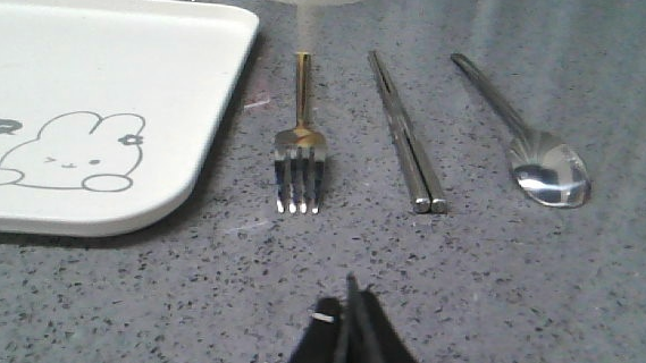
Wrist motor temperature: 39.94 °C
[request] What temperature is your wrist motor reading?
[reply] My wrist motor is reading 39.94 °C.
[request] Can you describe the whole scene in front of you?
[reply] A white tray with rounded corners and a line-drawn bunny sits on the left of a speckled grey surface. To its right, a metal fork, a pair of metal chopsticks and a spoon are laid out in a row. A blurry dark object shows at the bottom edge, and part of something pale is visible at the top.
[request] Compute the up-down displacement of the tray at pixel <94, 109> from the gripper's pointing axis in the end effector's frame. Answer in a sentence.
[reply] The up/down offset of the tray at pixel <94, 109> from the tool axis, in the end effector's frame, is 0.004 meters up.
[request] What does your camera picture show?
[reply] It shows a fork, a pair of metal chopsticks and a spoon laid out beside a white tray on a speckled grey surface.
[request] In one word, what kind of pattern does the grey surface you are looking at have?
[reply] Speckled
[request] What distance along the pointing axis separates the jaws from the tray at pixel <94, 109>? Answer in a sentence.
[reply] The axial distance from the jaws to the tray at pixel <94, 109> is 0.194 meters.
